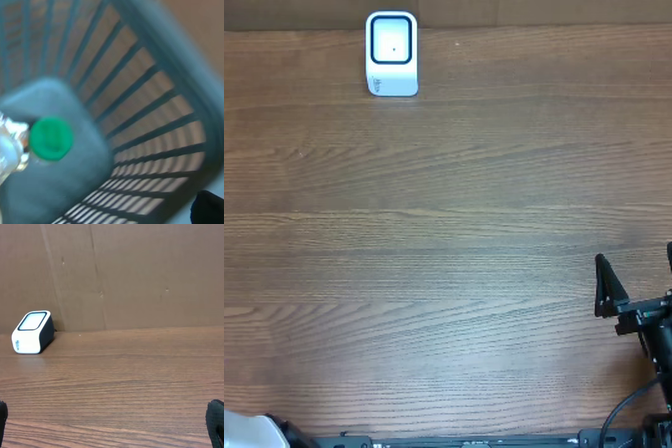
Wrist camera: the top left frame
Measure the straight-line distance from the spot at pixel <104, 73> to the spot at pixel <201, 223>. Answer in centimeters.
31.0 centimeters.

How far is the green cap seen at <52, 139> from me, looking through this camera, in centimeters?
37.8 centimeters.

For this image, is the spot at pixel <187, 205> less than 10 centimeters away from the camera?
No.

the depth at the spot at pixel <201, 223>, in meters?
0.096 meters.

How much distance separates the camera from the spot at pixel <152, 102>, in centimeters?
33.6 centimeters.

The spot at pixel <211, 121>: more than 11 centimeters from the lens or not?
Yes.

